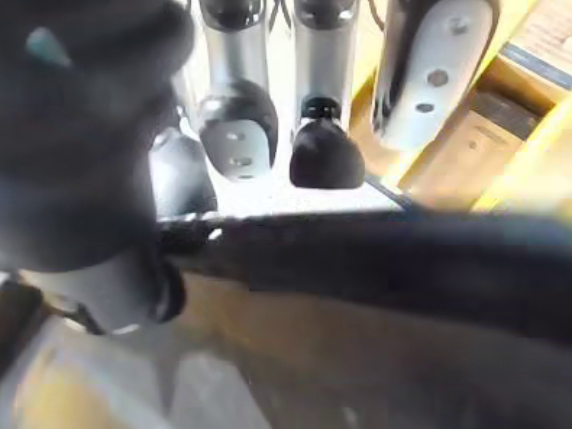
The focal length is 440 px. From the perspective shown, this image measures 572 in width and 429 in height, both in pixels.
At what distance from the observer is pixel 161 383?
9.3cm

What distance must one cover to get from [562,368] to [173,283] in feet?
0.221

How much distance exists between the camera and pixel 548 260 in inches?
2.64

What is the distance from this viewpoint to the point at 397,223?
0.265 feet

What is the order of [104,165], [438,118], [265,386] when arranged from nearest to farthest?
[104,165] < [265,386] < [438,118]

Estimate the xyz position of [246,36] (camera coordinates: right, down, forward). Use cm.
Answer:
(-1.1, -5.1, 12.3)

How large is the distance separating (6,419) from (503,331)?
4.00 inches

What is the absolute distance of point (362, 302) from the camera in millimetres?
82

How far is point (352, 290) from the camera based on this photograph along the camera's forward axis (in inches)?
3.27

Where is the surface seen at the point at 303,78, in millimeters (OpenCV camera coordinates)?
(6, -45, 145)

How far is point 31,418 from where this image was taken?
0.312 feet

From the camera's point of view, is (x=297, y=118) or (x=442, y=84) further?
(x=297, y=118)

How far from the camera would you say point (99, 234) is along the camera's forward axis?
6.8 centimetres

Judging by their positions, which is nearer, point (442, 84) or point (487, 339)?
point (487, 339)

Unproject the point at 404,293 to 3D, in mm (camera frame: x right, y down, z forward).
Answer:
(21, 14, 79)

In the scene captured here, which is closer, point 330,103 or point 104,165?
point 104,165

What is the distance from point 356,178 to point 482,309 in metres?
0.073

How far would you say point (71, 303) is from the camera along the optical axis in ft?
0.244

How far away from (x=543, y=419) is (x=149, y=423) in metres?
0.073

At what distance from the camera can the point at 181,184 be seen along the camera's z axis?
4.32 inches

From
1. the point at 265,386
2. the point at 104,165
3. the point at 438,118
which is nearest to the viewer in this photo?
the point at 104,165

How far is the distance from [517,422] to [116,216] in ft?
0.224

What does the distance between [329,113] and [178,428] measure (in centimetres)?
10.2
